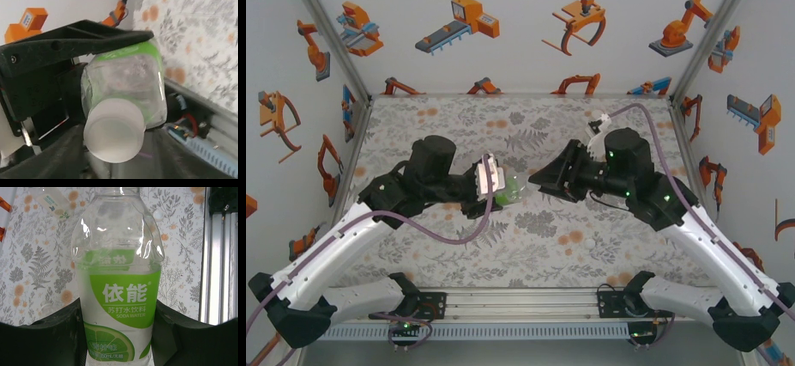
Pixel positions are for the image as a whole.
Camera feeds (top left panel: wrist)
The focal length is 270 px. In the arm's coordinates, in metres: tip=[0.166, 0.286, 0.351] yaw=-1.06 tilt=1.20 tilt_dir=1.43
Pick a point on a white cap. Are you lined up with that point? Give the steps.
White cap: pixel (113, 133)
Going straight down, the gripper lands at: (117, 132)
Gap right in the image ≈ 0.011 m
Gap up in the image ≈ 0.004 m
Image right, in the arm's axes = (cos(yaw), sin(yaw)) = (cos(-1.06), sin(-1.06)) = (0.489, -0.872)
Image up, in the arm's axes = (-sin(yaw), cos(yaw)) = (0.872, 0.489)
Move = gap right × image right + gap up × image up = 0.011 × (0.489, -0.872) + 0.004 × (0.872, 0.489) = (0.009, -0.008) m
Target = tip + move = (0.166, 0.286) + (0.009, -0.008) = (0.175, 0.278) m
Length of the move = √(0.009² + (-0.008)²) = 0.012 m
Lined up (within 0.02 m)? 0.012 < 0.02, so yes
